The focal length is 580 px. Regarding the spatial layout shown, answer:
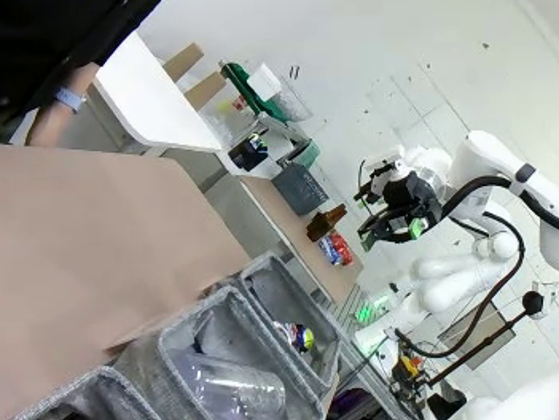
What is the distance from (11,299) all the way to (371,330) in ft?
5.748

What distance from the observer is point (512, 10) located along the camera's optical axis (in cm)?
317.8

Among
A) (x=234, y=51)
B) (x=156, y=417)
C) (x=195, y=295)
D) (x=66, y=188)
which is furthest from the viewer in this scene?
(x=234, y=51)

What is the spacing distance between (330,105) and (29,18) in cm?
280.7

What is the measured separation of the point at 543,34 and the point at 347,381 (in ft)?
7.980

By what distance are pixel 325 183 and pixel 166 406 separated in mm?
2904

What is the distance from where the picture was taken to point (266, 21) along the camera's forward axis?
3113mm

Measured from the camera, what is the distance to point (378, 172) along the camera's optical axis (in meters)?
1.055

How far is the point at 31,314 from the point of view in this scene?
0.529 meters

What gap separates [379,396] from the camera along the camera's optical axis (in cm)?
210.3

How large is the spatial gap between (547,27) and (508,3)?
0.901ft

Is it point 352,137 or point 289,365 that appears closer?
point 289,365

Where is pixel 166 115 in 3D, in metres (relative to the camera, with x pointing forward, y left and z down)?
(1.471, 0.295, -0.248)

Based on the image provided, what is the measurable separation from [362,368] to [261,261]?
3.901 feet

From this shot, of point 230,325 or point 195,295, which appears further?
point 195,295

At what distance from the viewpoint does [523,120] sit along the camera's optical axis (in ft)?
10.442

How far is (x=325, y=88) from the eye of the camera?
332.7 cm

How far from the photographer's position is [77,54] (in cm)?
72.9

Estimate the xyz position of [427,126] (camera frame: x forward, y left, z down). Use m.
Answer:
(3.257, -0.847, -0.497)

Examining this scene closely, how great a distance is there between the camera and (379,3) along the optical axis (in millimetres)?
3273

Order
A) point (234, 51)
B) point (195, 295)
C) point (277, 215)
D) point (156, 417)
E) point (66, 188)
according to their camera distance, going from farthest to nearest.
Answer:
point (234, 51), point (277, 215), point (195, 295), point (66, 188), point (156, 417)

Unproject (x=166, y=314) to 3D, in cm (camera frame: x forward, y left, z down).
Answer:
(76.6, 15.6, 13.8)
